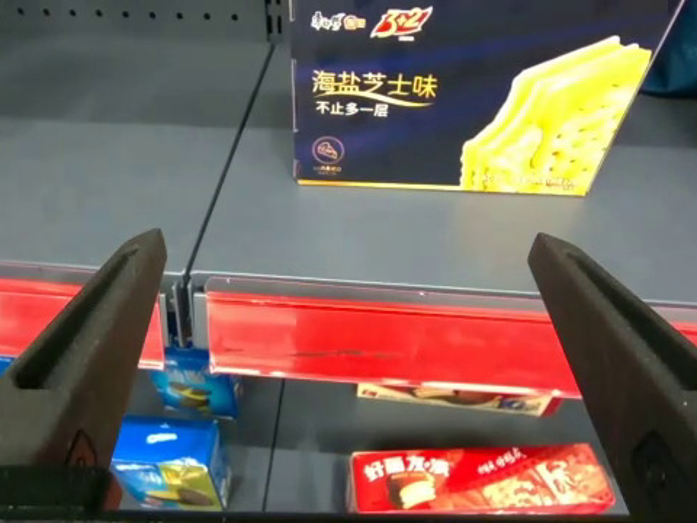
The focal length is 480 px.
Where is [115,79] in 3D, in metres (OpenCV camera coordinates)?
(-0.185, -0.145, 0.366)

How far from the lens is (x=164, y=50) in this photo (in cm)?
41.1

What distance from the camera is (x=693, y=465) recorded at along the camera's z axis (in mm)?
72

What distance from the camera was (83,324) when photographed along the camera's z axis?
8.5cm

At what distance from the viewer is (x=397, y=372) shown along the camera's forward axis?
0.229 metres

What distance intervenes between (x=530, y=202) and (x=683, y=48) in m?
0.188

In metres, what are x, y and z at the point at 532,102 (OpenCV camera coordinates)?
(0.090, -0.078, 0.237)

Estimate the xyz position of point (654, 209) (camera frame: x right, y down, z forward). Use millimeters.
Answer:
(168, -28, 270)

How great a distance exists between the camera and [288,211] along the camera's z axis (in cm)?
25.7

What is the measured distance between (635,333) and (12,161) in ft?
1.080

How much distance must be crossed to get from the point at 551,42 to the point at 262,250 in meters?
0.163

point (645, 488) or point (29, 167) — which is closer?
point (645, 488)

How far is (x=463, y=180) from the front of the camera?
0.269 metres

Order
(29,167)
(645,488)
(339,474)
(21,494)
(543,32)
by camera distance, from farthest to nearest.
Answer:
(339,474) → (29,167) → (543,32) → (645,488) → (21,494)

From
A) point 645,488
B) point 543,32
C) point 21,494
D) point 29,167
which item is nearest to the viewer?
point 21,494

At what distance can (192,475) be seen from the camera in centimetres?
45.8

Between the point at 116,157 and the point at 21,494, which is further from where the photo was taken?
the point at 116,157

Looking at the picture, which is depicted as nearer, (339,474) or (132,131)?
(132,131)

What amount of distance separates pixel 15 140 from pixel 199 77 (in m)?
0.143

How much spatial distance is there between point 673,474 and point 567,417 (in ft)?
2.063

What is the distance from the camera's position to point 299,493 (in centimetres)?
54.9

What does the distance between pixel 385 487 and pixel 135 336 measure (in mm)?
419

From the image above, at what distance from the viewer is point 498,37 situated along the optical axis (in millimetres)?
217
